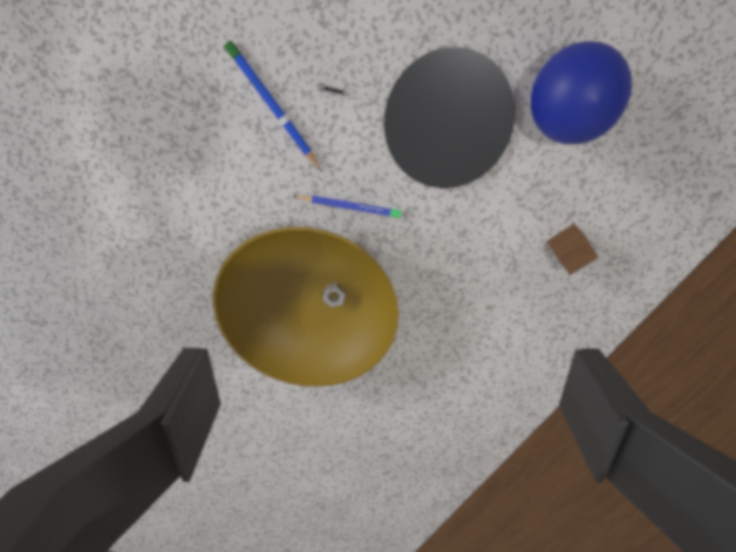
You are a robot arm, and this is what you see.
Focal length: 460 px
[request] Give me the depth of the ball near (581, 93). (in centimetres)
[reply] 30.8 centimetres
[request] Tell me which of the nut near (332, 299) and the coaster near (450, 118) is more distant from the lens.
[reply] The nut
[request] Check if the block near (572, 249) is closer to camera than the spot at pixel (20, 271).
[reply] Yes
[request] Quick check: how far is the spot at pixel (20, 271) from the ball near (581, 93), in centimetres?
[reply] 51.9 centimetres
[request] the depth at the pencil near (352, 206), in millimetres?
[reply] 409 millimetres
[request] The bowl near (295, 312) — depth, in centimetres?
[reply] 46.4 centimetres
